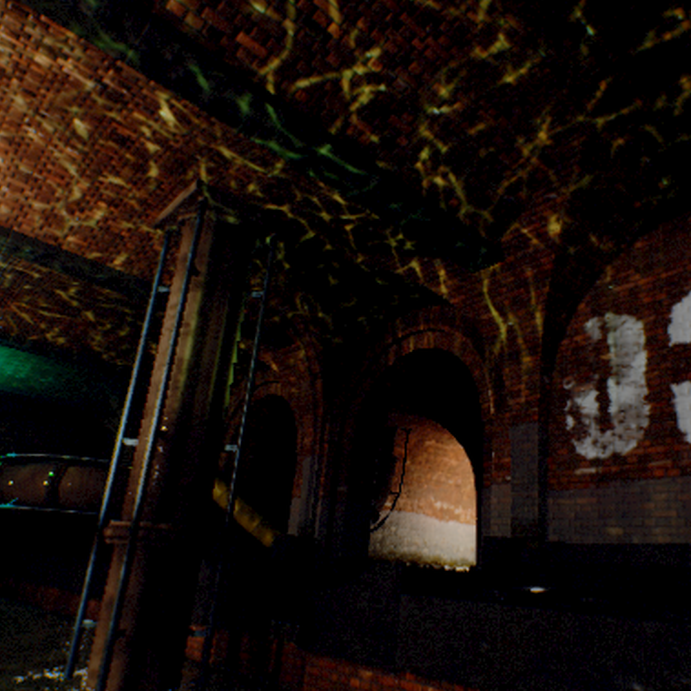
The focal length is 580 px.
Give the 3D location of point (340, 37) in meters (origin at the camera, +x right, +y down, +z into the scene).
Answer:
(-0.01, -2.68, 5.35)

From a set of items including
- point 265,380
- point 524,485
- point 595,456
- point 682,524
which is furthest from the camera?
point 265,380

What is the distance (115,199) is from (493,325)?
5482mm

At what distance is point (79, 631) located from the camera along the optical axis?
6.85m

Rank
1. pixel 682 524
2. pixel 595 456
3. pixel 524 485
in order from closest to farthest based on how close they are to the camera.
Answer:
1. pixel 682 524
2. pixel 595 456
3. pixel 524 485

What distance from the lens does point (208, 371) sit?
751 centimetres

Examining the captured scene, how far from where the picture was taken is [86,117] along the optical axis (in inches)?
277

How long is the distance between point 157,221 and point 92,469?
6.42 meters

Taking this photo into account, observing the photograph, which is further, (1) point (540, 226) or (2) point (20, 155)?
(2) point (20, 155)

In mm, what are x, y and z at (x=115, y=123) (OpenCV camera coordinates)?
(-2505, -2442, 7009)

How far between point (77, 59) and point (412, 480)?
1589 centimetres

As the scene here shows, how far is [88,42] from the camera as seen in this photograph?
18.7ft

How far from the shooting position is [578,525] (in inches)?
269

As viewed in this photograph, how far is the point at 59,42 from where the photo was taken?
19.1 feet

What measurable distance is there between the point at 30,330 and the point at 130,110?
26.7 feet

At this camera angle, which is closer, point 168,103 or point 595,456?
point 168,103

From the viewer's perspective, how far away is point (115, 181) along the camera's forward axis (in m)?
8.11

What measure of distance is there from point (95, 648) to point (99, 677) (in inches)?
21.9

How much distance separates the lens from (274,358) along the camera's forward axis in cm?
1225

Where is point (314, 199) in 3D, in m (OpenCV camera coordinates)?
(-0.34, -1.81, 7.60)

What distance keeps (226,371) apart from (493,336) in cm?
373

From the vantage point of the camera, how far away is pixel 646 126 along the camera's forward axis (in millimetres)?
5912

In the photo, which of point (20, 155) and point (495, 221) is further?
point (20, 155)
